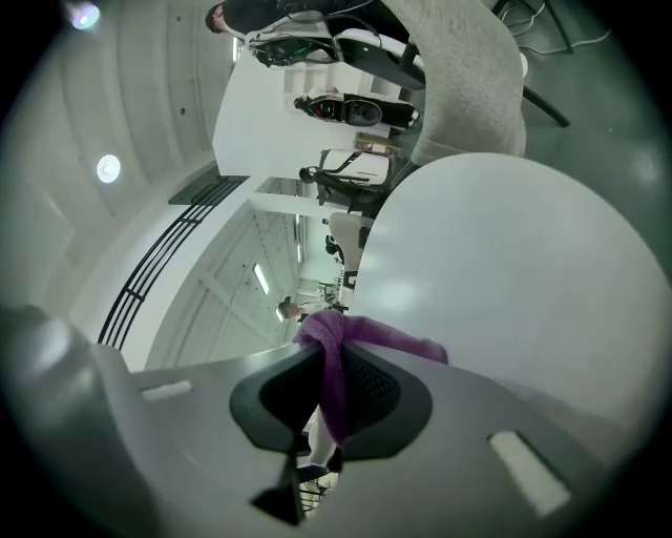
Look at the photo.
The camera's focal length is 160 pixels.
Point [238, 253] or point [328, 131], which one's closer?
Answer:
Point [328, 131].
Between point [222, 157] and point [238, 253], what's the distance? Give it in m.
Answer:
About 2.35m.
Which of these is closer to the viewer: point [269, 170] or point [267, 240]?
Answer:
Point [269, 170].
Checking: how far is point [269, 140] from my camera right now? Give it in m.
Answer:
About 2.50m.
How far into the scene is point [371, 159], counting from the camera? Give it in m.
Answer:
About 1.68m.
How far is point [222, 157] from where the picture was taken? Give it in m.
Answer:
About 2.79m.
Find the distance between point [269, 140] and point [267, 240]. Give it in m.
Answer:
About 2.56m.
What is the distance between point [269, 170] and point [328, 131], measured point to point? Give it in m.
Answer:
About 1.54m.
